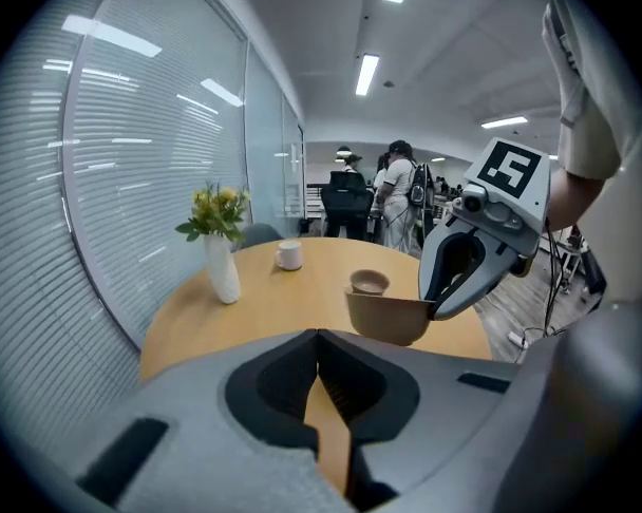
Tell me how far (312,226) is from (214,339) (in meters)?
3.645

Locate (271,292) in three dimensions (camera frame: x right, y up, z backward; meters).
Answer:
(-0.150, -0.113, -0.472)

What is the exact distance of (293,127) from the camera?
2324 mm

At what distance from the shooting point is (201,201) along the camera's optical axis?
311mm

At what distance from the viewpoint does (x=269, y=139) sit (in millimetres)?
1432

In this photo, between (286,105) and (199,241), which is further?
(286,105)

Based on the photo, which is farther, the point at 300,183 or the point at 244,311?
the point at 300,183

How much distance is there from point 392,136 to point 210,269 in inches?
187.38

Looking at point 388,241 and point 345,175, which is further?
point 388,241

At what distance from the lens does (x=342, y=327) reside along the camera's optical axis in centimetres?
35.5

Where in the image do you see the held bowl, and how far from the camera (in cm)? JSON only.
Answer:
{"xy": [390, 315], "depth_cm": 14.0}

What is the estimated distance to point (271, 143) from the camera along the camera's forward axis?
149.7cm

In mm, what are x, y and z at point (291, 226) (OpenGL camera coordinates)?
(-506, 527, -2725)

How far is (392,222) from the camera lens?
1538 mm

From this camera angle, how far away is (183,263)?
0.587 metres

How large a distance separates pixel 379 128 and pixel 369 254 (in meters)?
4.260

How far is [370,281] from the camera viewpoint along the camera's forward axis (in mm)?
491

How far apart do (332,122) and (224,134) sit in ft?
12.153
